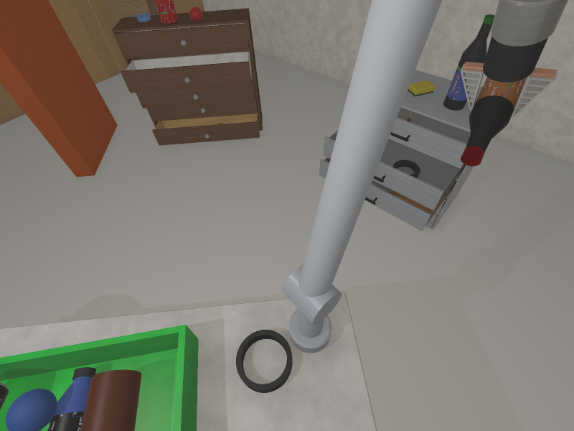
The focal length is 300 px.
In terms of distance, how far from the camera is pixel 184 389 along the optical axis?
43.4cm

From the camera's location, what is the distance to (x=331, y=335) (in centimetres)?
53.9

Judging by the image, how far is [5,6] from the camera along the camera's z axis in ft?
4.29

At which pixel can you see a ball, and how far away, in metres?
(31,411), 0.398 metres

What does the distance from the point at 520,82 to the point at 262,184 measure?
131.9 cm

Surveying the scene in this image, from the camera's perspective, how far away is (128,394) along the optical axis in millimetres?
427

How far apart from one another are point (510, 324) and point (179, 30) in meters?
2.00

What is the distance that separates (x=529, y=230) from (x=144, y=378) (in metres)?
1.69

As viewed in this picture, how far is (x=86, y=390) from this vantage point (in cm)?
46.0

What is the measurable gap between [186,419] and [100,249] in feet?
4.32

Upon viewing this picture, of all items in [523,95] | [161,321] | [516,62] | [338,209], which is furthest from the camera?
[161,321]

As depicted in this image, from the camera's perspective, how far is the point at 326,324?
51.7 cm

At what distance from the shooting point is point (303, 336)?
0.51m

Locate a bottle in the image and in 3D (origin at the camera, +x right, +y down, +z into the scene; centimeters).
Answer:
[73, 402], at (-31.0, 27.2, 43.9)

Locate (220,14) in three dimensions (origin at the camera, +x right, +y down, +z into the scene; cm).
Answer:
(-35.3, -106.6, 160.3)

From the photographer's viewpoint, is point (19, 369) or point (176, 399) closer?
point (176, 399)

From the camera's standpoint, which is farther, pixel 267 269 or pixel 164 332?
pixel 267 269

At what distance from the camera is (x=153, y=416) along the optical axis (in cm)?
47.1

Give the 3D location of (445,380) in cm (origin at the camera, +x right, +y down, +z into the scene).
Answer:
(56.0, 58.0, 106.3)
